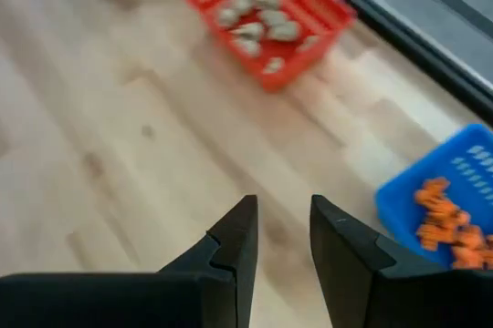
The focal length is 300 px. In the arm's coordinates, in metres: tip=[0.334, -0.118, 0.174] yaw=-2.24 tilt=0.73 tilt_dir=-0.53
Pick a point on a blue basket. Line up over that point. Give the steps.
Blue basket: pixel (468, 205)
Going straight down, the gripper lands at: (295, 251)
Gap right in the picture ≈ 0.163 m
Gap up in the picture ≈ 0.041 m
Picture right, in the arm's axes = (cos(yaw), sin(yaw)) = (cos(-2.24), sin(-2.24)) = (-0.620, -0.784)
Picture up, in the arm's axes = (-sin(yaw), cos(yaw)) = (0.784, -0.620)
Move = gap right * picture right + gap up * picture up = 0.163 * (-0.620, -0.784) + 0.041 * (0.784, -0.620) = (-0.069, -0.153) m
New position = tip + move = (0.334, -0.118) + (-0.069, -0.153) = (0.265, -0.271) m
Length of the move = sqrt((-0.069)^2 + (-0.153)^2) = 0.168 m
Already lined up (within 0.02 m)? 0.168 >= 0.02, so no
